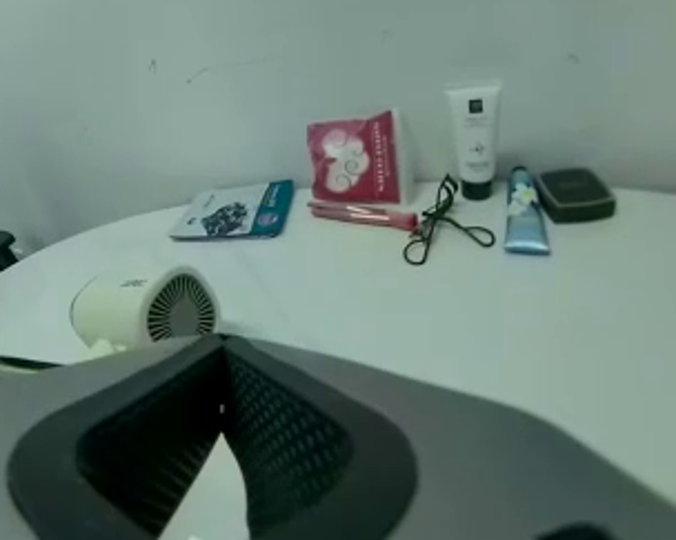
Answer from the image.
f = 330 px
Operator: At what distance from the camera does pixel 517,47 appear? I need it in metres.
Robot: 0.279 metres
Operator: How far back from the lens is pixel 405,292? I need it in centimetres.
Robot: 28.5 centimetres
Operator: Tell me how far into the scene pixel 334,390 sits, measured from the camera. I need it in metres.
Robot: 0.088 metres
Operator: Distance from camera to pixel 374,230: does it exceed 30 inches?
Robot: no
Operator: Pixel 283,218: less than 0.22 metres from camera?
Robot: no
